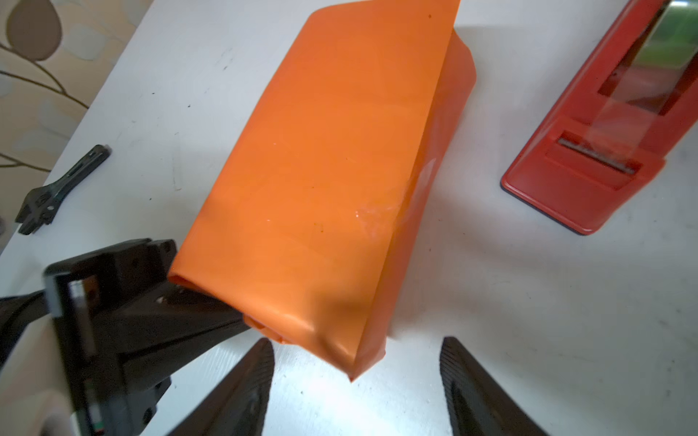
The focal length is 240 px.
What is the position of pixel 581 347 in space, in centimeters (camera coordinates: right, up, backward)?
(13.2, -7.5, -14.3)

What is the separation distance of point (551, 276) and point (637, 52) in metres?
0.122

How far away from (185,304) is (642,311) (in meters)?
0.272

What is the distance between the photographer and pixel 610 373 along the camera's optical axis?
13.6cm

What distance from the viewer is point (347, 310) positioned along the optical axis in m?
0.115

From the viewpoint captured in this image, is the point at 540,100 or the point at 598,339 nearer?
the point at 598,339

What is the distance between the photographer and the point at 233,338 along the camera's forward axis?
0.219m

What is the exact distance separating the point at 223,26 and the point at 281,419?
0.482 meters

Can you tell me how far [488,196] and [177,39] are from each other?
0.534 meters

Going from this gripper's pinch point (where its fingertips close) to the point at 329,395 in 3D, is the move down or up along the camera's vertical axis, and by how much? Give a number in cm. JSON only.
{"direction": "down", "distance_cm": 7.7}

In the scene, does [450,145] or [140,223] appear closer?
[450,145]

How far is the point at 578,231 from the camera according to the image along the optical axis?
153mm

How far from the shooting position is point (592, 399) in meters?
0.135

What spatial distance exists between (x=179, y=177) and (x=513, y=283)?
373mm

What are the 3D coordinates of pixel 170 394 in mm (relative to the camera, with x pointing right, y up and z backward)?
(-173, -158, -226)

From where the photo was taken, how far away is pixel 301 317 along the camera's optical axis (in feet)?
0.387

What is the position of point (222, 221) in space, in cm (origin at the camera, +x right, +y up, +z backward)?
(-8.5, -0.5, -15.4)

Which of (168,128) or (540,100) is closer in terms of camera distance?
(540,100)

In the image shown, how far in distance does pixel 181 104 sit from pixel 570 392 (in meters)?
0.499

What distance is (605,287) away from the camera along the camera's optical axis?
146 mm

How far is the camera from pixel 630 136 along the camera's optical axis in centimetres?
11.1

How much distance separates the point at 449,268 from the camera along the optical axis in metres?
0.177

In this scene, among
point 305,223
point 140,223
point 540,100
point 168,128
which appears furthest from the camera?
point 168,128

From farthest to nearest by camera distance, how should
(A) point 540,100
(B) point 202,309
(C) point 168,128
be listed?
(C) point 168,128 > (A) point 540,100 > (B) point 202,309

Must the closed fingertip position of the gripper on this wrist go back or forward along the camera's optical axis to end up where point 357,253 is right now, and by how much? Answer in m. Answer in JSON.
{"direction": "forward", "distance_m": 0.027}

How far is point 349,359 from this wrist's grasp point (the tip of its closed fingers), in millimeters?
20

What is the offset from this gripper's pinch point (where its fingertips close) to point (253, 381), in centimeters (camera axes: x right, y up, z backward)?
(-3.2, -0.1, 1.6)
